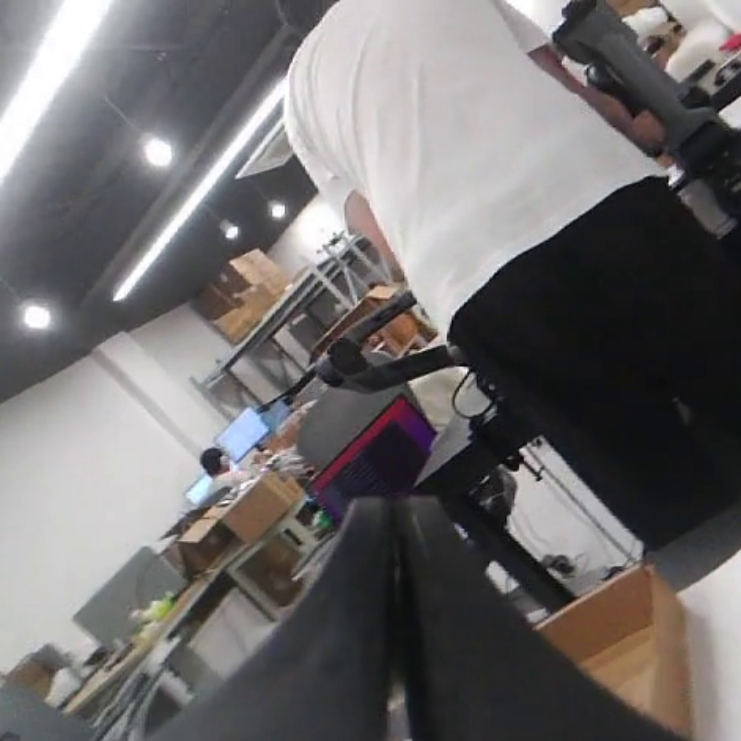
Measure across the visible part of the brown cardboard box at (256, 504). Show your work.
Physical size ≈ 35.5 cm
Edges: (230, 528), (287, 478)
Size in pixels = √((287 − 230)² + (528 − 478)²) = 76 px
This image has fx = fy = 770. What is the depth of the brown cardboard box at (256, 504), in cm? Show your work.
Depth = focal length × physical size ÷ size in pixels = 770 × 35.5 ÷ 76 = 359.7 cm
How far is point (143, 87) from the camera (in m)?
4.33
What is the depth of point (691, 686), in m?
0.48
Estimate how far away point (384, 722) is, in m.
0.07
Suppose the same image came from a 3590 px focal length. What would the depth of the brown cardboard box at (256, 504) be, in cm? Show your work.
Depth = focal length × physical size ÷ size in pixels = 3590 × 35.5 ÷ 76 = 1676.9 cm
